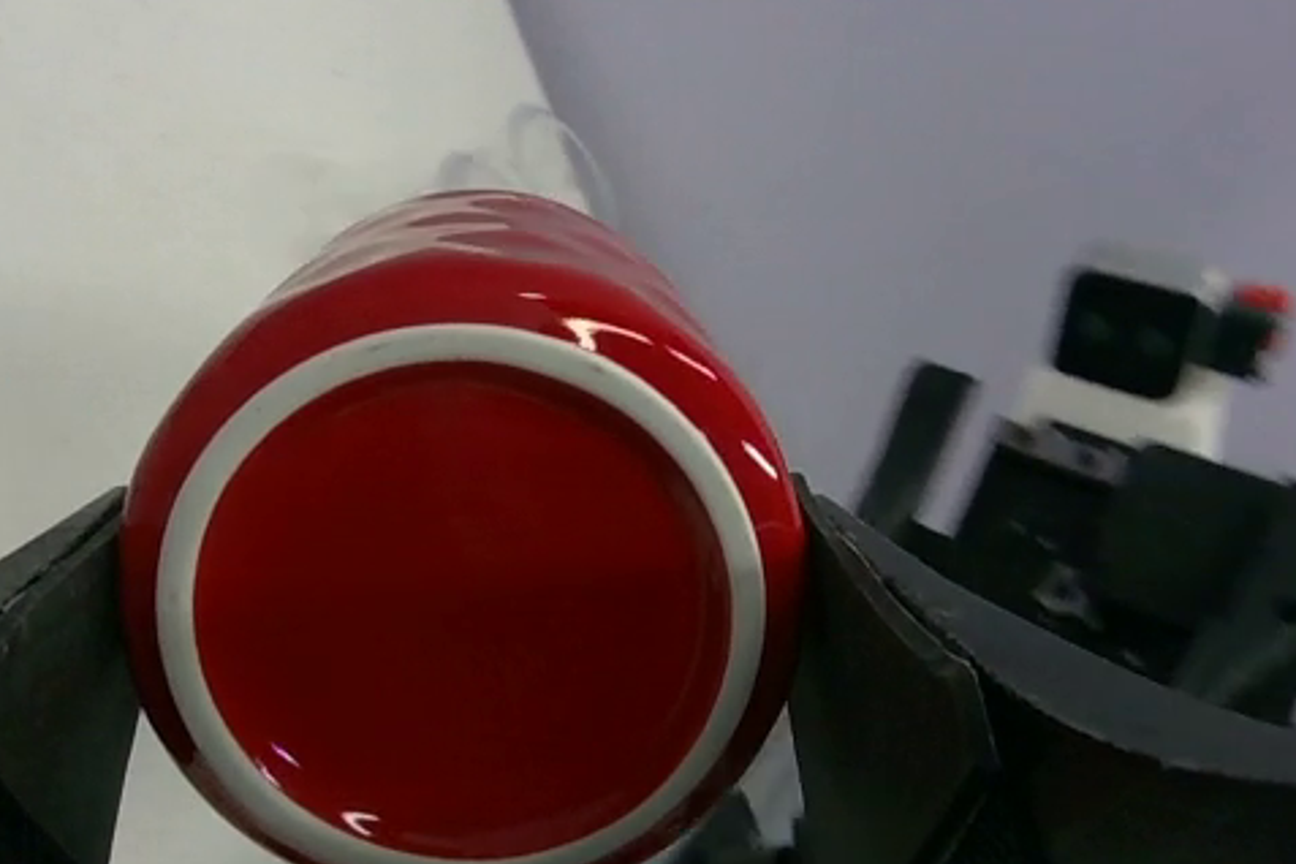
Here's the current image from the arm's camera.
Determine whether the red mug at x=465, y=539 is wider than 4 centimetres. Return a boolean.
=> true
